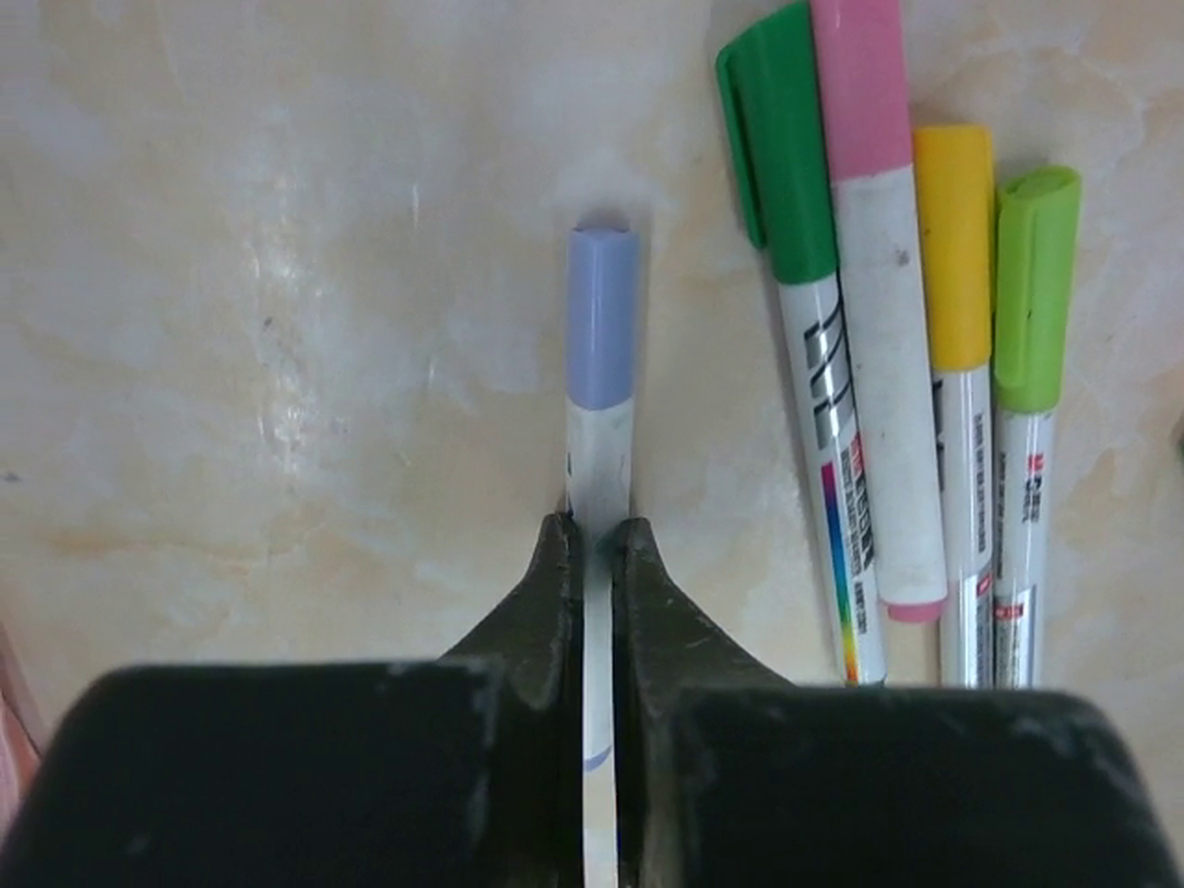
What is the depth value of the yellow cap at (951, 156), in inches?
4.5 inches.
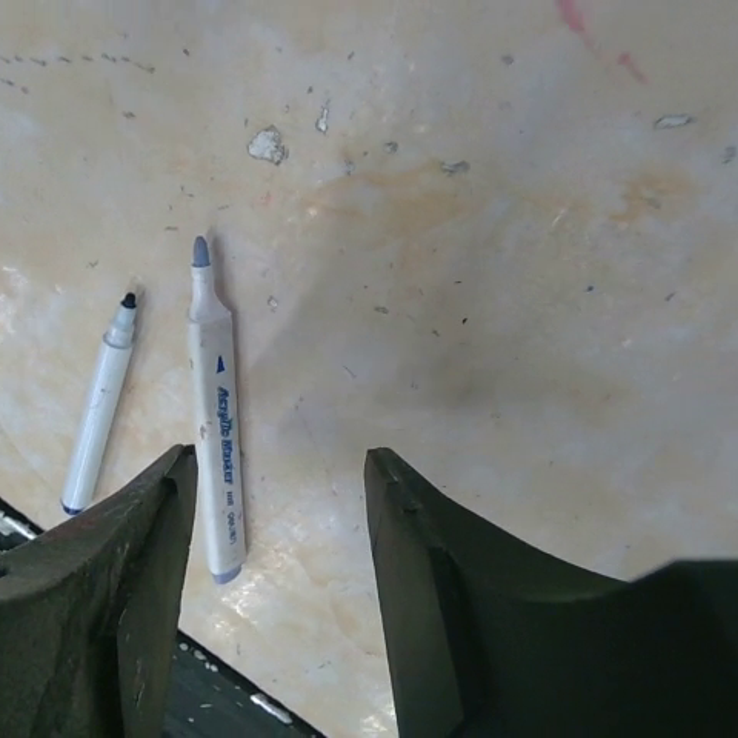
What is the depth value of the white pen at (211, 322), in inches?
6.3 inches.
